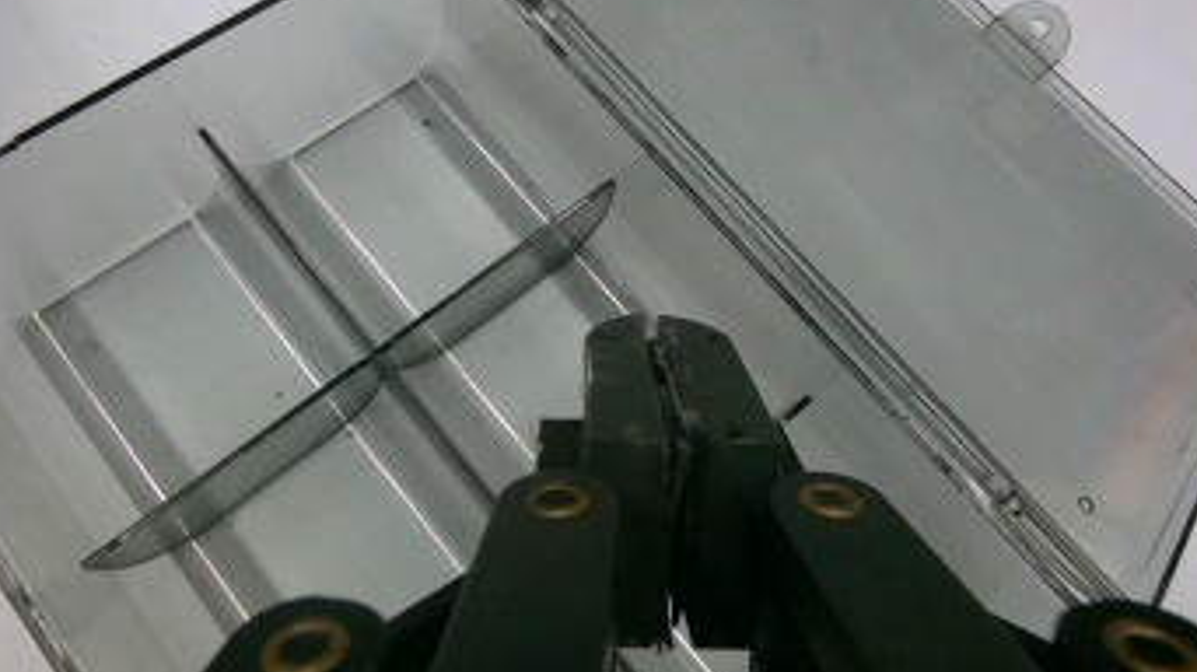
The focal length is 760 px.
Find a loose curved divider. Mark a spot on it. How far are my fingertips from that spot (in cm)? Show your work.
Where the fingertips would meet: pixel (646, 393), depth: about 11.2 cm
Loose curved divider: pixel (372, 369), depth: about 14.6 cm
Forward = object depth - fingertip depth = 14.6 - 11.2 = 3.4 cm
Right of the fingertips: about -5.0 cm
Down from the fingertips: about -0.2 cm
Straight-line distance = sqrt(forward^2 + right^2 + down^2) = sqrt(3.4^2 + (-5.0)^2 + (-0.2)^2) = 6.0 cm
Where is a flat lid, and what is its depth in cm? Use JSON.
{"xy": [929, 215], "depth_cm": 19.2}
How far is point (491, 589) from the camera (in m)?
0.061
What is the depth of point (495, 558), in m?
0.064
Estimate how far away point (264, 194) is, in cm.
17.5
